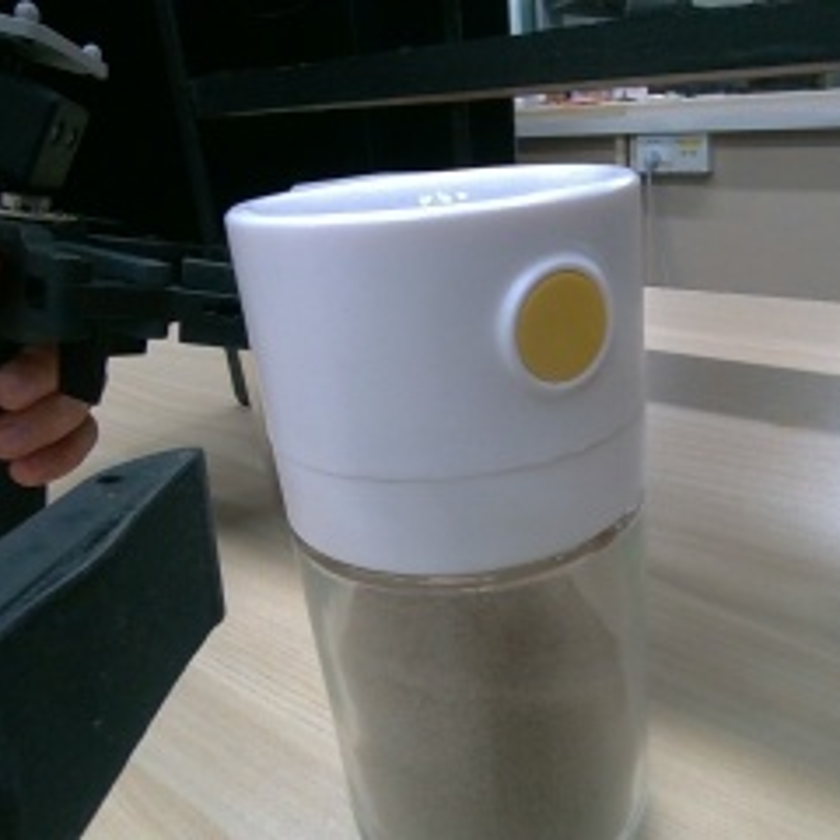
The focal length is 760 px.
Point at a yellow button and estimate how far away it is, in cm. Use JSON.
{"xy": [561, 306], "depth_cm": 8.8}
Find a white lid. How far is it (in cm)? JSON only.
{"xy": [439, 285], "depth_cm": 8.4}
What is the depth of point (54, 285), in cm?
24.0
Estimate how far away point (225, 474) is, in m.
0.351
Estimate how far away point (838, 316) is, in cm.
52.8
